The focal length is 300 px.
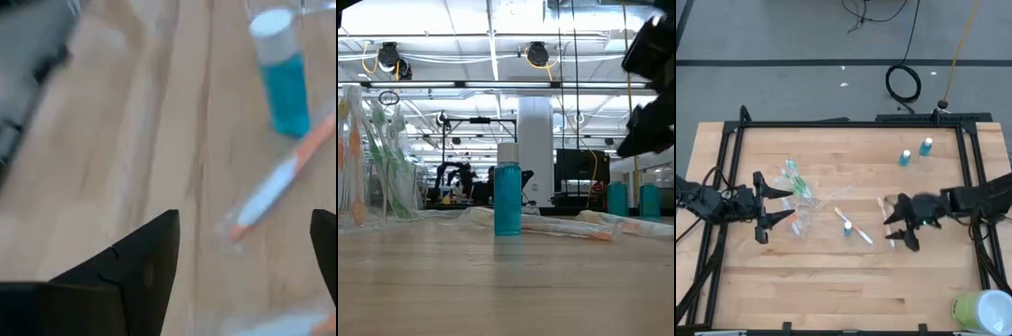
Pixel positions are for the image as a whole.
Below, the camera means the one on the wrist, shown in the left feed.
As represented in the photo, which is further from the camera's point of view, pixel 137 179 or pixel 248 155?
pixel 137 179

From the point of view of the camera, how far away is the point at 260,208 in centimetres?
19.1

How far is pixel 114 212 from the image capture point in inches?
9.91

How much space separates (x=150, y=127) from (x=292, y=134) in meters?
0.132

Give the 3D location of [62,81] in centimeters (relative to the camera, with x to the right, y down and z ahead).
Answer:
(-13.0, -10.8, 40.6)

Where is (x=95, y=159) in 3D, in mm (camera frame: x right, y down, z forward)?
(-66, -8, 297)

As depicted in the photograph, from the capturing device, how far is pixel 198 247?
0.661 feet

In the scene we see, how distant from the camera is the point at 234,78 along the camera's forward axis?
10.60 inches

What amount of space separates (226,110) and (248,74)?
4.3cm

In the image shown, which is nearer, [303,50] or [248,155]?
[248,155]

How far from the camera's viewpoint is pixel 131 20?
412 millimetres

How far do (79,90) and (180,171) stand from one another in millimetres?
198

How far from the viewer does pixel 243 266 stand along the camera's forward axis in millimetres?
180

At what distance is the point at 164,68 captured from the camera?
0.324 m

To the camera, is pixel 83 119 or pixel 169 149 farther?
pixel 83 119

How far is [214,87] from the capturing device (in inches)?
10.82

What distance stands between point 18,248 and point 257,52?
0.249m
